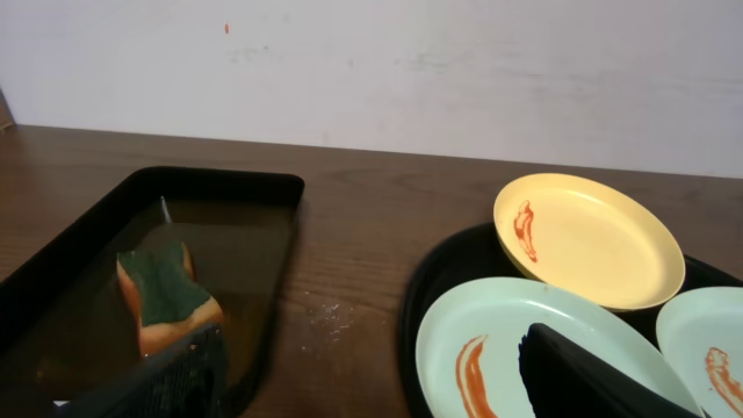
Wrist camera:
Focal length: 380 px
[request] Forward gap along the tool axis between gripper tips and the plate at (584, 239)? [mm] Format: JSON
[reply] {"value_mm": 270}
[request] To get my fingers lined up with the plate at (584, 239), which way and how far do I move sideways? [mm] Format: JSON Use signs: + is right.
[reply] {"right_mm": 221}
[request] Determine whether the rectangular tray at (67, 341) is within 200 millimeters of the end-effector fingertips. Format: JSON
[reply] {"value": false}
